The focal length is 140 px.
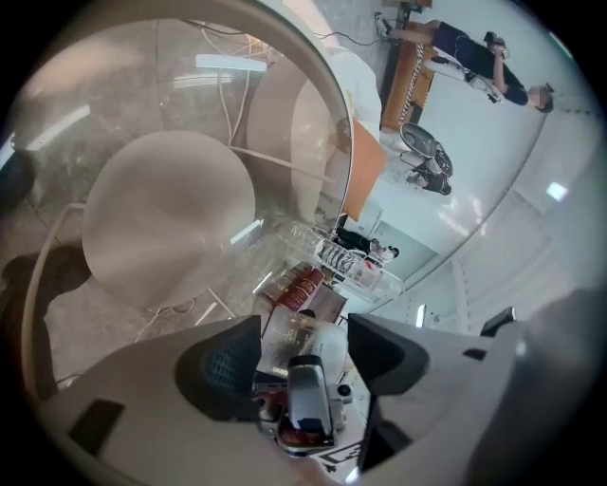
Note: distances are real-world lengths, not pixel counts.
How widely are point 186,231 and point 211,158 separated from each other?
0.595ft

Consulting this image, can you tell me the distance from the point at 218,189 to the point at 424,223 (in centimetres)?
358.1

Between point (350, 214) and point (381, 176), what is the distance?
7.008ft

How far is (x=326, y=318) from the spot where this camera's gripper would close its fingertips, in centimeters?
125.3

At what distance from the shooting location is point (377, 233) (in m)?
3.461

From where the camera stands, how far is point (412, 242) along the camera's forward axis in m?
3.072

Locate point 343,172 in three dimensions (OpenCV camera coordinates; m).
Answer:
(0.078, -0.146, 0.267)

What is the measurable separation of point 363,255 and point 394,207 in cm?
127.1

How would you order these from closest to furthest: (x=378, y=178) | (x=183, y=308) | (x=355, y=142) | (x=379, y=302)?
(x=183, y=308), (x=355, y=142), (x=378, y=178), (x=379, y=302)

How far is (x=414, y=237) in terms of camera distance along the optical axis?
2.863 m

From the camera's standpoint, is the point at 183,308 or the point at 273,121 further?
the point at 183,308

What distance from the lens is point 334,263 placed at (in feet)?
1.109

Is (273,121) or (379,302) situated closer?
(273,121)

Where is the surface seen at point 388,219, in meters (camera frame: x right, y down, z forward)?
(1.905, -0.566, 2.982)

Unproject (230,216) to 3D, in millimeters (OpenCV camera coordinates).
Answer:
(-218, -81, 389)

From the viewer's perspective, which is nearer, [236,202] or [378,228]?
[236,202]

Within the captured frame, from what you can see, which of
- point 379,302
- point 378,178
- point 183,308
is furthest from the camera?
point 379,302

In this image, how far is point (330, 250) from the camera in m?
0.343

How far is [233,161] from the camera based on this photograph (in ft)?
0.989

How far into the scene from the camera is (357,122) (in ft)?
2.202

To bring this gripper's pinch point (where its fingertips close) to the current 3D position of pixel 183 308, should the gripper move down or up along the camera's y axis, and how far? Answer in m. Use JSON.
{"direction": "down", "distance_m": 0.283}

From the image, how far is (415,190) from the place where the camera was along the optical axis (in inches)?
89.21

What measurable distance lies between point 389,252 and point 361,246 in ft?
1.900

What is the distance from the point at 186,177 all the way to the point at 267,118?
12.05 inches

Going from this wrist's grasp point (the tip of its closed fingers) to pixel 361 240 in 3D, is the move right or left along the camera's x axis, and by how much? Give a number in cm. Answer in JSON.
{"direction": "right", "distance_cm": 117.5}

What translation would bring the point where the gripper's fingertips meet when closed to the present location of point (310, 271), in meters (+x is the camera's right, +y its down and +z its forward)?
(0.010, 0.033, 0.335)

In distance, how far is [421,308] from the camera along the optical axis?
243.1 cm
